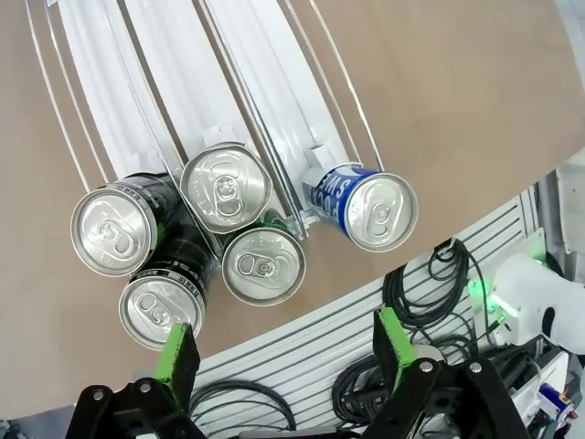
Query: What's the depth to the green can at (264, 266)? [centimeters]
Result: It's roughly 19.8 centimeters from the lens.
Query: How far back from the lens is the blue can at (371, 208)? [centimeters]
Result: Around 20.2 centimeters.
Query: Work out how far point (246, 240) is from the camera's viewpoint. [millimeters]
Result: Somewhere near 192 millimeters.
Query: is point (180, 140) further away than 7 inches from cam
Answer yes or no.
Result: Yes
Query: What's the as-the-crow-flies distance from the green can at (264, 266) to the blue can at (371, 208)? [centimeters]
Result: Approximately 7.5 centimeters.
